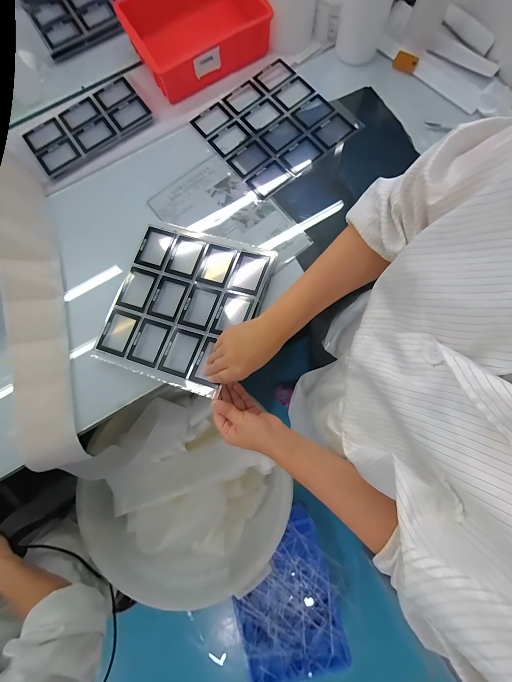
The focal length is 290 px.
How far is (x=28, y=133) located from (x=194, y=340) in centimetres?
64.2

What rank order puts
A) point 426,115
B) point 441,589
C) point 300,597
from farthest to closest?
1. point 300,597
2. point 426,115
3. point 441,589

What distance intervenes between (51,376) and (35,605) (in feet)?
1.283

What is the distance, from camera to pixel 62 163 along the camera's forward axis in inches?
25.21

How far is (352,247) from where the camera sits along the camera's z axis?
0.355 metres

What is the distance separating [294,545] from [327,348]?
0.857 m

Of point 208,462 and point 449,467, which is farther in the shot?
point 208,462

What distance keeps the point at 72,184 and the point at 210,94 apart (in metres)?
0.383

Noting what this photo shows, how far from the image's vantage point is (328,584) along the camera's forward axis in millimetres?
1007

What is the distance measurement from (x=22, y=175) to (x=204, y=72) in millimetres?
472

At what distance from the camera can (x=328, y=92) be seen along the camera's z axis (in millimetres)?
664

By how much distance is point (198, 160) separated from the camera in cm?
67.9

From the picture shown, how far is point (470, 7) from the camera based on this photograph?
0.622 m

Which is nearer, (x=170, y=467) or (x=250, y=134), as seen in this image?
(x=250, y=134)

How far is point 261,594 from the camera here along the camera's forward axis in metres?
1.011

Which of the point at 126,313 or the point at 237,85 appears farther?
the point at 237,85

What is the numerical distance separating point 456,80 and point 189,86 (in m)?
0.603

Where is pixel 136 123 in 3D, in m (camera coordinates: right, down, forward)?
(-0.276, -0.502, 0.657)

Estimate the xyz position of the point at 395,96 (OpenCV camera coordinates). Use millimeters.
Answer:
(320, -561, 653)

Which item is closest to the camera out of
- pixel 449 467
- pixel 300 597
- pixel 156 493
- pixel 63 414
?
pixel 449 467

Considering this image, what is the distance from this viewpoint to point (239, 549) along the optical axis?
2.520 ft

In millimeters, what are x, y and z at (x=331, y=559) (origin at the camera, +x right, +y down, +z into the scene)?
(267, 775, 1011)

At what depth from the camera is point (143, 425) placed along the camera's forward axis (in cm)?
84.7
